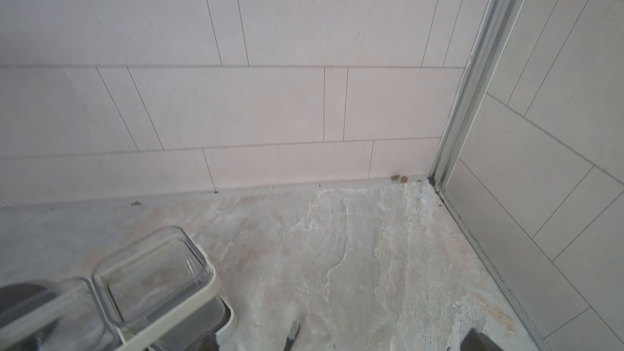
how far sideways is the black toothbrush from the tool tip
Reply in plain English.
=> 2.2 inches left to line up with the black toothbrush.
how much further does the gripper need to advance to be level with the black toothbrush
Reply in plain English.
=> Close to 5.9 inches.
